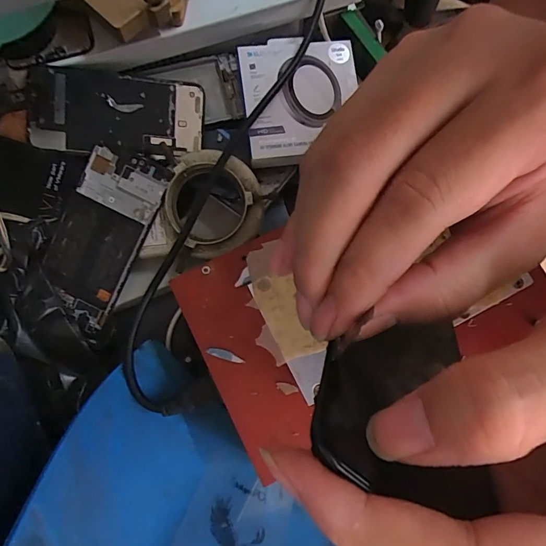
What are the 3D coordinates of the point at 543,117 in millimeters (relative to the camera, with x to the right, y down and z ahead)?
(72, -42, 107)

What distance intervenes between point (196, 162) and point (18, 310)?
188mm

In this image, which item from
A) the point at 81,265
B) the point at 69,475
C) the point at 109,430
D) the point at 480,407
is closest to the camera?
the point at 480,407

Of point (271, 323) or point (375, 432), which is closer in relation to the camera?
point (375, 432)

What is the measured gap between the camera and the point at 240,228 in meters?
0.340

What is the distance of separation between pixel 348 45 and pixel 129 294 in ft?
0.994

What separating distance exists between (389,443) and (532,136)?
9.2 centimetres

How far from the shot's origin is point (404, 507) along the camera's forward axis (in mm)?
96

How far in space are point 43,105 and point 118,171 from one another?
9.2 centimetres

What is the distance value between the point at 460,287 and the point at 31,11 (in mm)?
286

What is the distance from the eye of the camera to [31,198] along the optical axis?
34.9 centimetres

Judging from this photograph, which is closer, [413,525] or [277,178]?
[413,525]

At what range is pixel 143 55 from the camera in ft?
1.198

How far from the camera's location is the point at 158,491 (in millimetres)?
297

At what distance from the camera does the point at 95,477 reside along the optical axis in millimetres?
260

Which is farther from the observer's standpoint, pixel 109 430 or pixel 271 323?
pixel 109 430

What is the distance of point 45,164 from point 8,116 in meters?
0.058

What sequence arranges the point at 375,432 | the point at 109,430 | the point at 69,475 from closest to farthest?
the point at 375,432 → the point at 69,475 → the point at 109,430

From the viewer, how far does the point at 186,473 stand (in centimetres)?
31.3

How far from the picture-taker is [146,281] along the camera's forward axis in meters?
0.365

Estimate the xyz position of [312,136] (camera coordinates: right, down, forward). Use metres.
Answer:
(0.035, -0.120, 0.353)

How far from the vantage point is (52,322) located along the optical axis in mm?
334

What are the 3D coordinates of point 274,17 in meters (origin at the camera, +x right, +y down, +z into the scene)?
(0.002, -0.238, 0.374)
